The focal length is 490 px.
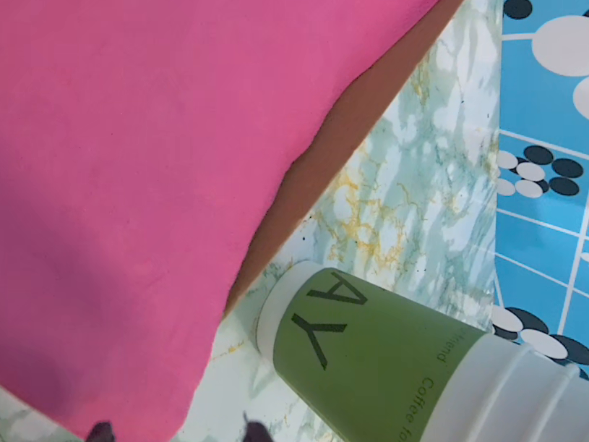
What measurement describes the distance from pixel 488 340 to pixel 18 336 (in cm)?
21.2

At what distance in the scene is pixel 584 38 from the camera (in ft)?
1.495

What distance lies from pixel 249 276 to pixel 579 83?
433 mm

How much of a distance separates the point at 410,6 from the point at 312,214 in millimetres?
127

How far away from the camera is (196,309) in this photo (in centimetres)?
13.4

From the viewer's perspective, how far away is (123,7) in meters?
0.086

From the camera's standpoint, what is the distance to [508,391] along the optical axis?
8.87 inches

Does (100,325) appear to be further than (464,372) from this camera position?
No

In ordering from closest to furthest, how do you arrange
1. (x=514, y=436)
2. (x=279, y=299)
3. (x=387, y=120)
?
1. (x=514, y=436)
2. (x=279, y=299)
3. (x=387, y=120)

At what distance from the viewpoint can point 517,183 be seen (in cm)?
61.2

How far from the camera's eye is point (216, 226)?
137 mm

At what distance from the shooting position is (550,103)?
516 mm

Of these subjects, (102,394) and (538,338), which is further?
(538,338)

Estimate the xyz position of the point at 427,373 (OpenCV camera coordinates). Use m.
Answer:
(0.052, 0.060, 0.237)

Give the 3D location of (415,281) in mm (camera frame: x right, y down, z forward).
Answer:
(98, 47, 480)

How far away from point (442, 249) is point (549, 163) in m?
0.153

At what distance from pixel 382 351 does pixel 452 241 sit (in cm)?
29.3

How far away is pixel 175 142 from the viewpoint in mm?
112

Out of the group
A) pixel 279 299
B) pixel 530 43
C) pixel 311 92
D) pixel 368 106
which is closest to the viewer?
pixel 311 92

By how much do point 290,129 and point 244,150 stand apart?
0.028 meters

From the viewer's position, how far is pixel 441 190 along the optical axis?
1.483 ft

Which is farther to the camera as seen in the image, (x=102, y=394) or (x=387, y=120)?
(x=387, y=120)

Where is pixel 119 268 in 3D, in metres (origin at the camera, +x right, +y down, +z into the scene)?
(-0.039, 0.010, 0.104)
